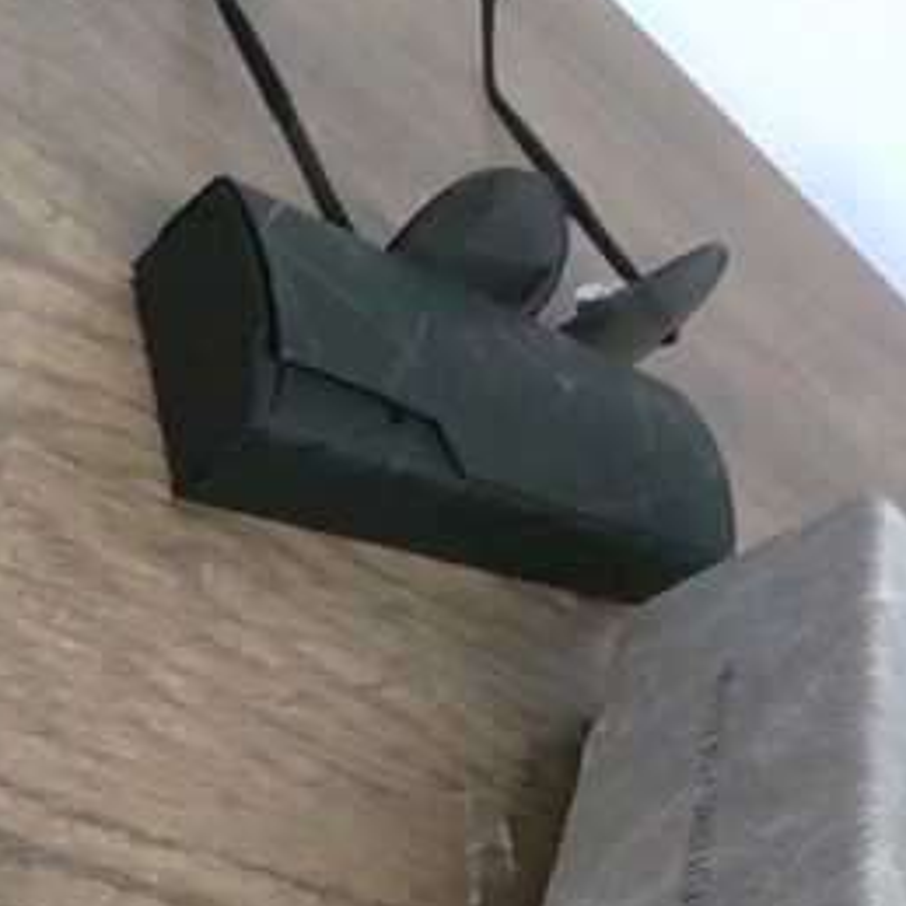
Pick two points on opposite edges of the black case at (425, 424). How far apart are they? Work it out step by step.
Real size ≈ 5.6 cm
Endpoints: (374, 540), (481, 301)
Size in pixels = √((481 - 374)² + (540 - 301)²) = 262 px
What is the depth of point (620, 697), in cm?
28.0
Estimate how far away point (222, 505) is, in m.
0.258
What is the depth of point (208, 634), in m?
0.244
